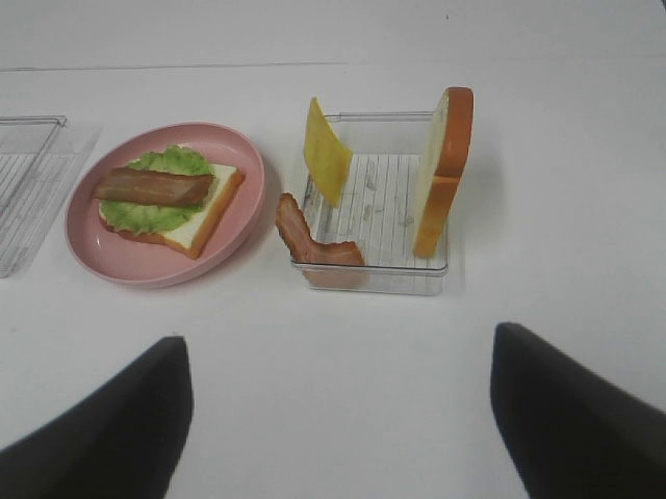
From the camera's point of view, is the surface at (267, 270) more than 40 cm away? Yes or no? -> yes
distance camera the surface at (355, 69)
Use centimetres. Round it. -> Roughly 66 cm.
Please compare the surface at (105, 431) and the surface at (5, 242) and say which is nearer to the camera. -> That's the surface at (105, 431).
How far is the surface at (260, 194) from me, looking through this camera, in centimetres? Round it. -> Around 50 cm.
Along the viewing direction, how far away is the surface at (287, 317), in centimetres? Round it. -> Approximately 46 cm.
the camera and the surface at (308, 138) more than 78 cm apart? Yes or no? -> no
